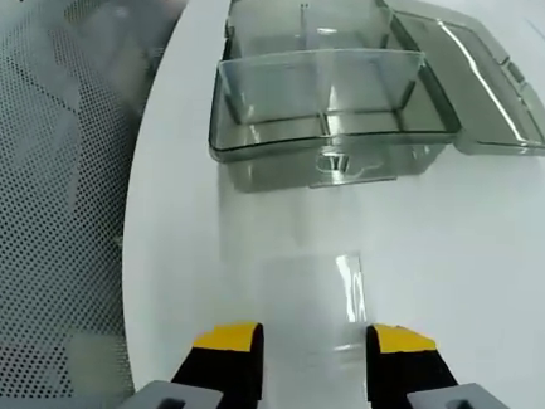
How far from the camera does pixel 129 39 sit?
21.9cm

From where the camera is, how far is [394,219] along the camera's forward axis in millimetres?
132

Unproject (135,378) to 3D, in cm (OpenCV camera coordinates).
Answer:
(-8.6, 10.0, 11.7)

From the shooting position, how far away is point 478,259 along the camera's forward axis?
11.5 cm

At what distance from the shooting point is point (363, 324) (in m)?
0.115

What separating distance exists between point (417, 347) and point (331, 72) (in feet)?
0.446

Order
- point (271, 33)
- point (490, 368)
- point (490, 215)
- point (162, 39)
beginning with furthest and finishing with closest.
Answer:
point (162, 39) > point (271, 33) > point (490, 215) > point (490, 368)

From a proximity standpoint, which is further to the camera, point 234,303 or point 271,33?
point 271,33

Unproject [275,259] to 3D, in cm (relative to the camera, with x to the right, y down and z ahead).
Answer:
(0.1, 2.8, 13.4)

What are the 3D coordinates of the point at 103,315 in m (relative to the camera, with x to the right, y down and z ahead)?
(-0.121, 0.074, 0.147)

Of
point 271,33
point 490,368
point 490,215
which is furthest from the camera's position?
point 271,33

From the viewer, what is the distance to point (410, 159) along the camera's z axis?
0.385ft

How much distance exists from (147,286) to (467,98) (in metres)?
0.223

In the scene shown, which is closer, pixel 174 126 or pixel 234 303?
pixel 234 303

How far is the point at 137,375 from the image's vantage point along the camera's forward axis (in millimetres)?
118

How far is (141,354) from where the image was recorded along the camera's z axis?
0.404 ft

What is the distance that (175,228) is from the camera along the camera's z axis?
14.8 cm

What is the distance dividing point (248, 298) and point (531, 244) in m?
0.181

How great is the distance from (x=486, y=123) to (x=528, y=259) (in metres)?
0.092

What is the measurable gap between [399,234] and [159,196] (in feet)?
0.468

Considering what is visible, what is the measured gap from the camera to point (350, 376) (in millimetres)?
106

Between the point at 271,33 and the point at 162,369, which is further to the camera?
the point at 271,33

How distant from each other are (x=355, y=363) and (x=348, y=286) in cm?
4.0
